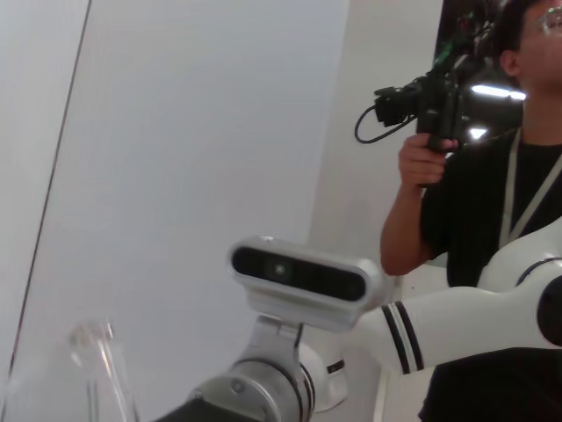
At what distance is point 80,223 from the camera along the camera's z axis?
2.527 ft

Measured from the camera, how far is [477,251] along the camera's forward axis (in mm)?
944

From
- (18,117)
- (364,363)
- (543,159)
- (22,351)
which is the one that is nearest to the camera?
(18,117)

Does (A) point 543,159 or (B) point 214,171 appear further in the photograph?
(A) point 543,159

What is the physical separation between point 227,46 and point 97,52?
19.2cm

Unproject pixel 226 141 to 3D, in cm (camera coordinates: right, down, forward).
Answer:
(-7.2, -10.8, 80.0)

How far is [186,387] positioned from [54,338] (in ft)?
0.65

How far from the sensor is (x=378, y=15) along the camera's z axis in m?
1.77

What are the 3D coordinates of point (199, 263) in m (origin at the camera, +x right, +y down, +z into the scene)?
(-0.110, 0.073, 0.782)

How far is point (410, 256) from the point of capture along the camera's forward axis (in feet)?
3.32

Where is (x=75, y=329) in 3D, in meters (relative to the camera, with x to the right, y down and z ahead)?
(-0.269, 0.157, 0.729)

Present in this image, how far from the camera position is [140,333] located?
76.7 cm

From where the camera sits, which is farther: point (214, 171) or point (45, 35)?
point (214, 171)

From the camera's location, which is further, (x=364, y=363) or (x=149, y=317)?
(x=364, y=363)

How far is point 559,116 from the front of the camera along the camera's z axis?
87.5 centimetres

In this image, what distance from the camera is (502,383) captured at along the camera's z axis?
0.92m

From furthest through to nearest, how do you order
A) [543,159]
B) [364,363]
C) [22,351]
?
[364,363] → [543,159] → [22,351]

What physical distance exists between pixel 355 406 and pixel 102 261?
1.12 meters

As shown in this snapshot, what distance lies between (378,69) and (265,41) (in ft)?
3.36

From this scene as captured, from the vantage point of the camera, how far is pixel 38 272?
76.0 cm

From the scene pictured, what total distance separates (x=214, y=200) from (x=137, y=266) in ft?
0.48

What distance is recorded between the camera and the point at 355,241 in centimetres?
170.5

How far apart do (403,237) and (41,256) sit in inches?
23.93
